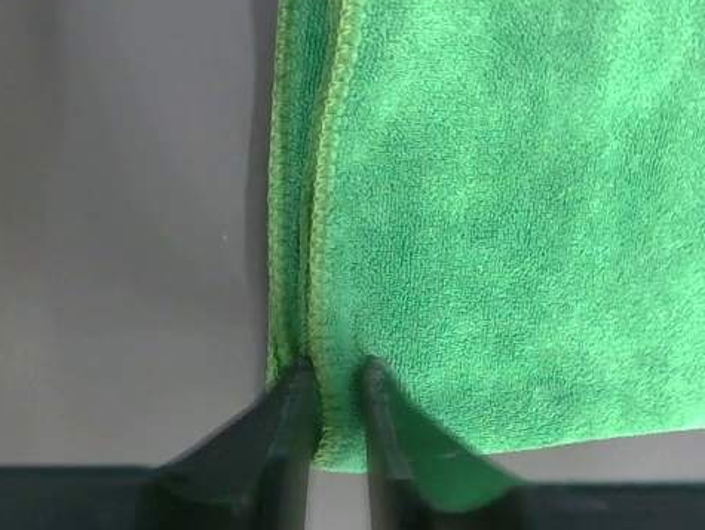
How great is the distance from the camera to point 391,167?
145 mm

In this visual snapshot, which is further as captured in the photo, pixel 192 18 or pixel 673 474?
pixel 673 474

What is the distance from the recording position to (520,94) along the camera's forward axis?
0.15 m

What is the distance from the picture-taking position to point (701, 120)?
0.16 meters

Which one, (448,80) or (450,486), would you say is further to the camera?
(448,80)

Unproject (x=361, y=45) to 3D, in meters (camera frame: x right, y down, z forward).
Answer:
(0.002, -0.050, 0.134)

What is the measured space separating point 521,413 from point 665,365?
4.9 cm

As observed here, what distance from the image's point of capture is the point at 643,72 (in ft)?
0.51

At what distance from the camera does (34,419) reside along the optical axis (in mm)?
144

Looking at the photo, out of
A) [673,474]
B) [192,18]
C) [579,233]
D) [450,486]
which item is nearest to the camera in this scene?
[450,486]

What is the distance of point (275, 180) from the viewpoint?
0.14 metres

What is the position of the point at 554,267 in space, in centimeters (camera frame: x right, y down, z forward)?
(5.6, 0.1, 16.2)

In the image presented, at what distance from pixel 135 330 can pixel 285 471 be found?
3.28 inches

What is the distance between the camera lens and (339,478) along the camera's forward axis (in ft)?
0.57

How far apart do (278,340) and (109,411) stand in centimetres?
5.0

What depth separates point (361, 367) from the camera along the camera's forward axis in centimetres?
15.0

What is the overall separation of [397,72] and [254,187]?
45 mm

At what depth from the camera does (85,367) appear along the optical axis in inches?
5.71

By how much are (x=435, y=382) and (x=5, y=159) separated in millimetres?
120

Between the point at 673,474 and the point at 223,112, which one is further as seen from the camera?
the point at 673,474

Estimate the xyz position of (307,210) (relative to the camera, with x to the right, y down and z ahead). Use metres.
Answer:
(-0.011, -0.013, 0.142)

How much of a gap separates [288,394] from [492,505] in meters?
0.08

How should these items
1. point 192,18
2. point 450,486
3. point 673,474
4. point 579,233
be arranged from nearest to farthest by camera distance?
point 450,486, point 192,18, point 579,233, point 673,474
